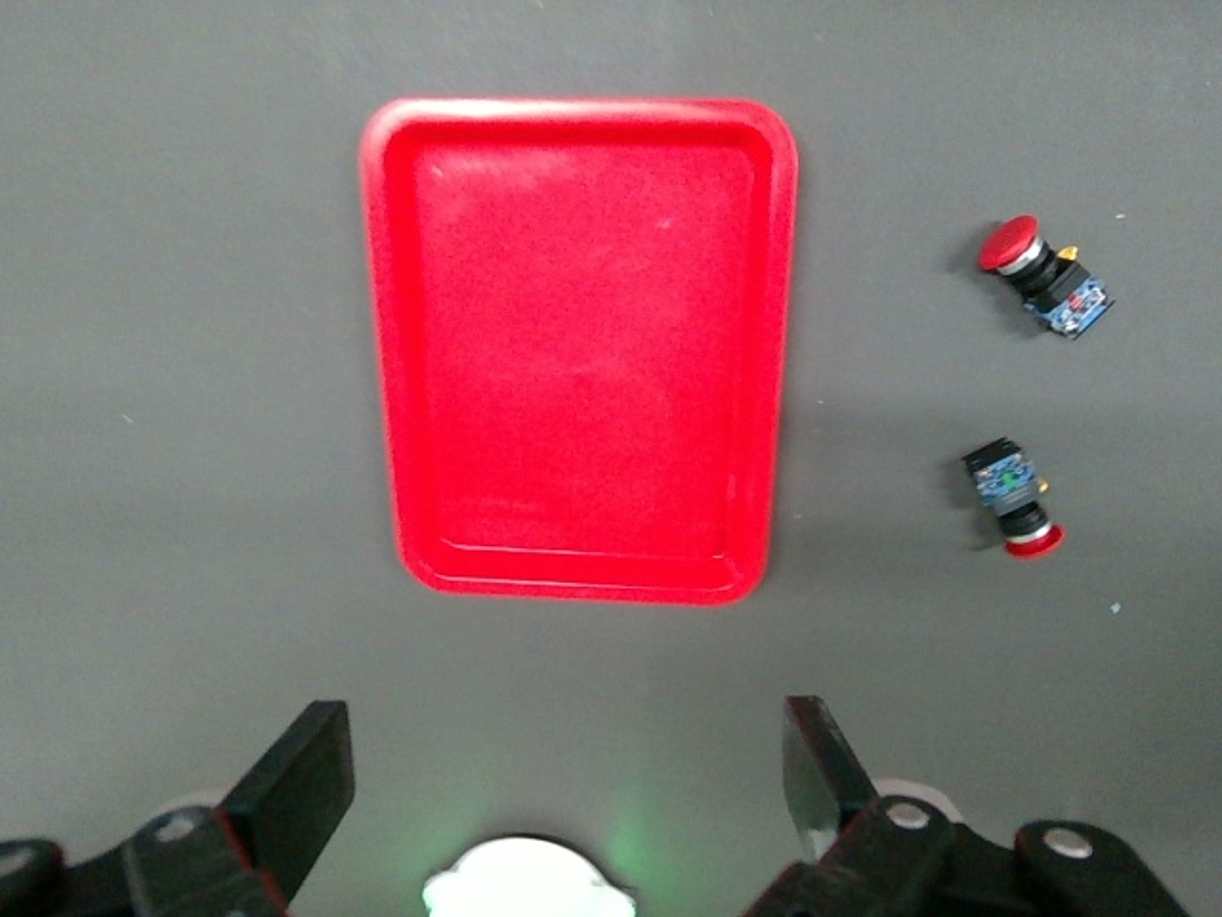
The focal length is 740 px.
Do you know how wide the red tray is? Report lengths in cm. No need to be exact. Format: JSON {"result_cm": 27}
